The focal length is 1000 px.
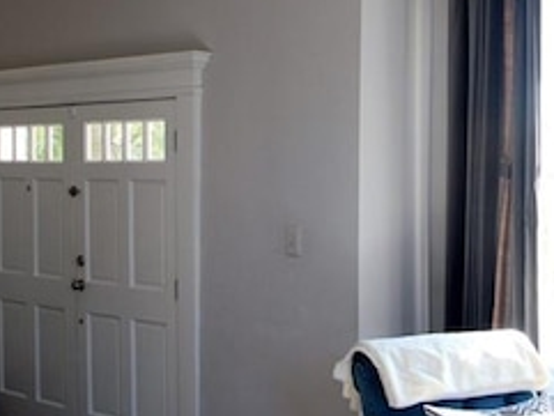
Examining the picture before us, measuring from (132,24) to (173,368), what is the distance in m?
1.75

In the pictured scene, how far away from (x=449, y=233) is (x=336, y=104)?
2.45ft

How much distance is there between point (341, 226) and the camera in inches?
168

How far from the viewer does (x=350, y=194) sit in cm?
424

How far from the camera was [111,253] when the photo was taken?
5.40 meters

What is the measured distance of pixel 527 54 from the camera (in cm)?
405

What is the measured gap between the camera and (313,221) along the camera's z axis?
438 centimetres

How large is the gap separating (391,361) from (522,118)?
126 centimetres

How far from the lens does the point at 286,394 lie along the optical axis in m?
4.53

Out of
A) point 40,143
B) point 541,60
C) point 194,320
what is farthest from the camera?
point 40,143

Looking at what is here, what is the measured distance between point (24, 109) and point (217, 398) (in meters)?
2.15

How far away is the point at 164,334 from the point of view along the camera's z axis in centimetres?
511

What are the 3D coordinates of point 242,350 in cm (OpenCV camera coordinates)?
(-15, 66, 471)

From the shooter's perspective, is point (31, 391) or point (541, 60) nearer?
point (541, 60)

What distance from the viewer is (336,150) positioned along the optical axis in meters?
4.29

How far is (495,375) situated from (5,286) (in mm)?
3506

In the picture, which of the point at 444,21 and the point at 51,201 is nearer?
the point at 444,21

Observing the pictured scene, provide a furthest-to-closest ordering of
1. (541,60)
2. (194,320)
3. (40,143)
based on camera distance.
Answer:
1. (40,143)
2. (194,320)
3. (541,60)

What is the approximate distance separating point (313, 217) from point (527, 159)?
3.16ft

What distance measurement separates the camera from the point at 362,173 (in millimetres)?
4215

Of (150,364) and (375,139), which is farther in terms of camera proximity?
(150,364)

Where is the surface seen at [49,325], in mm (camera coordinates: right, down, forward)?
(-1248, 649, 5846)

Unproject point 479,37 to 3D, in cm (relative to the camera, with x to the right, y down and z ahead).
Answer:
(87, -73, 420)
